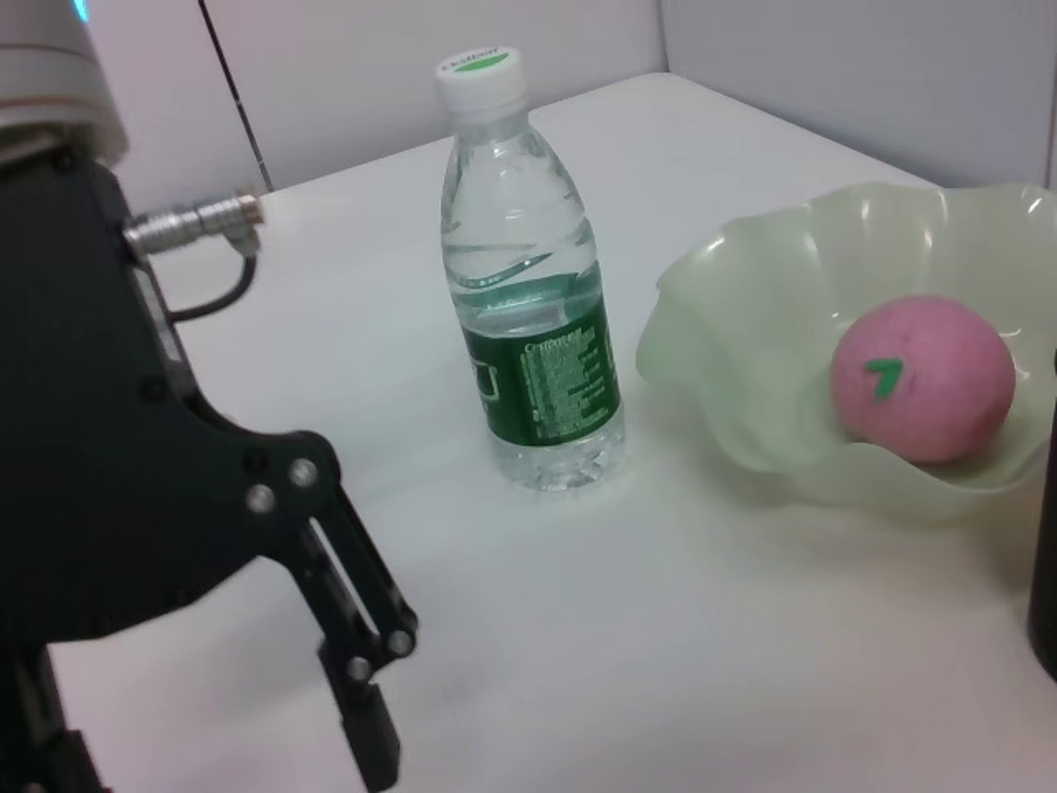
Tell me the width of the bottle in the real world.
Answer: 2.3 inches
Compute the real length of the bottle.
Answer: 7.0 inches
